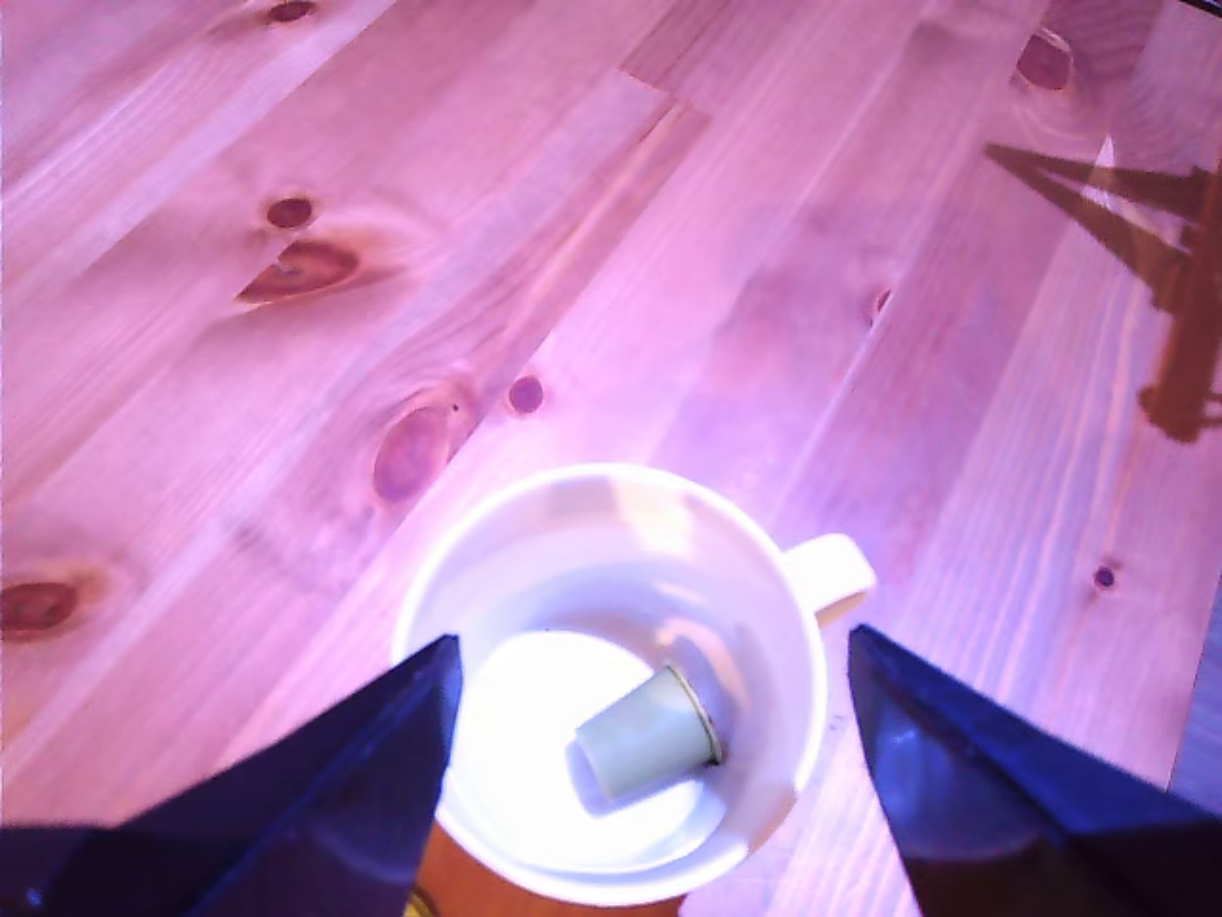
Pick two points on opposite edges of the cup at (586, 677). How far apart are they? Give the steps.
Physical span ≈ 8.1 cm
Opposite edges: (399, 616), (816, 753)
Apparent span = √((816 - 399)² + (753 - 616)²) = 439 px
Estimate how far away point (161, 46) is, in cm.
33.2
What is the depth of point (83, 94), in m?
0.32
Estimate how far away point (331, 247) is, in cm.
29.9
